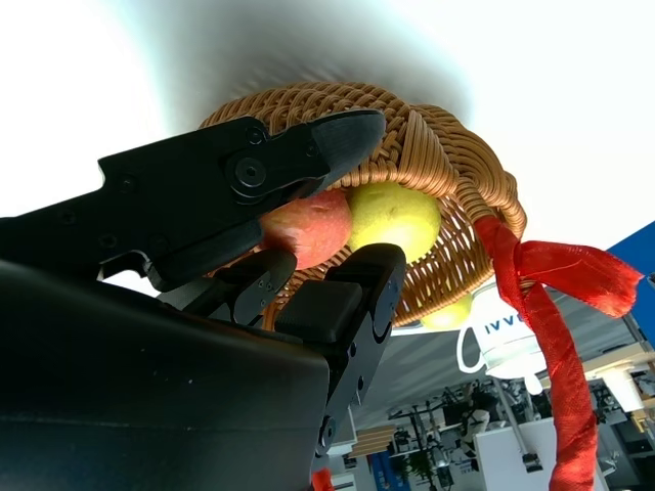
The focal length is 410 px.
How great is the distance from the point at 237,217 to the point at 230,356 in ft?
0.092

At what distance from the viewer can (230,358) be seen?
0.219 feet

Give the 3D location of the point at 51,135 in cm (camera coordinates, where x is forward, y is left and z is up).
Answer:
(20.1, 14.0, 5.7)

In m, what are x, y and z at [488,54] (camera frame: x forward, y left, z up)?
(0.206, -0.082, 0.100)

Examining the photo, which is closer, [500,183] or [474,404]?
[500,183]

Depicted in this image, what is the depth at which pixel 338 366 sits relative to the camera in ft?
0.342

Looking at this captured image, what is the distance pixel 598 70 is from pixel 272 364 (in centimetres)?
25.6

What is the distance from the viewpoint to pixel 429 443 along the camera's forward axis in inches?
152.12

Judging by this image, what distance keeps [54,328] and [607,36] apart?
0.887 ft

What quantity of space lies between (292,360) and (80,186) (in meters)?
0.214

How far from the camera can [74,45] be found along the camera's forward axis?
0.548 feet

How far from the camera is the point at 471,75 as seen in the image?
216mm

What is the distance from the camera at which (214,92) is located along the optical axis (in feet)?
0.647

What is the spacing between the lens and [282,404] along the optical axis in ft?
0.252

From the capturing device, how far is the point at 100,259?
68 millimetres

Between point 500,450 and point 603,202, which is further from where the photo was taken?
point 500,450

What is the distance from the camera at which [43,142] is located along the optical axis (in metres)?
0.204

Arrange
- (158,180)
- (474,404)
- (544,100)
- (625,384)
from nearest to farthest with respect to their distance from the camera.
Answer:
(158,180)
(544,100)
(625,384)
(474,404)

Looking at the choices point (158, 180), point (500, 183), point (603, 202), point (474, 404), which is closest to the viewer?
point (158, 180)

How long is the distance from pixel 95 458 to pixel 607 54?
28.3 centimetres

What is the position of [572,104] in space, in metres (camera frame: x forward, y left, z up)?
(0.248, -0.151, 0.089)

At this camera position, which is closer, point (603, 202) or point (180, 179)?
point (180, 179)

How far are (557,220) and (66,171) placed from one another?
0.387 meters
